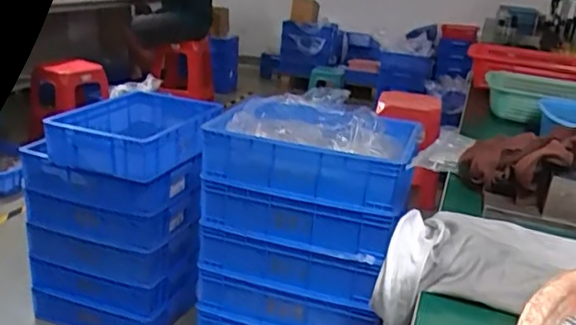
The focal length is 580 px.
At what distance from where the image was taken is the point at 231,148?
41.21 inches

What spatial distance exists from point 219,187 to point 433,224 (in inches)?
20.19

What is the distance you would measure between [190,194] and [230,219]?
40.2 centimetres

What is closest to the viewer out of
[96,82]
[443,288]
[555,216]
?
[443,288]

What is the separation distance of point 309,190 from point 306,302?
0.237 meters

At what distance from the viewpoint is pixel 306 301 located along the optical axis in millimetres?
1118

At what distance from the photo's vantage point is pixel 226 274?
1.154 m

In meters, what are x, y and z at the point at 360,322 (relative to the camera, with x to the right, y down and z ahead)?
(0.137, 0.301, 1.094)

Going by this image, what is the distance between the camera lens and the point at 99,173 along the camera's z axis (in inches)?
51.22

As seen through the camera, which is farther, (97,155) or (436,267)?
(97,155)

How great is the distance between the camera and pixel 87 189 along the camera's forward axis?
53.10 inches

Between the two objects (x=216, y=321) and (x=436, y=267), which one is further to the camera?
(x=216, y=321)

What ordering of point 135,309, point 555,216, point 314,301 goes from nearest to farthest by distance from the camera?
point 555,216
point 314,301
point 135,309

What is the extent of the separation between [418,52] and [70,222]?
1.802 metres

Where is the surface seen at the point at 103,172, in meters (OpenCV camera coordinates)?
(-0.403, 0.022, 1.268)

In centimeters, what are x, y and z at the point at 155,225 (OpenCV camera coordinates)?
(-30.5, 14.5, 133.2)

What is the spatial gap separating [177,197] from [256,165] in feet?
1.427

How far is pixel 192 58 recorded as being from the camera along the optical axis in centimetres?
280.1

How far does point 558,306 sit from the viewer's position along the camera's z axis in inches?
17.59

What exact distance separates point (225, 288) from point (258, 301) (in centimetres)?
7.3

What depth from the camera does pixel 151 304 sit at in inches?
55.33

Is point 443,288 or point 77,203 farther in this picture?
point 77,203

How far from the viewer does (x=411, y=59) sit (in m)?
2.691
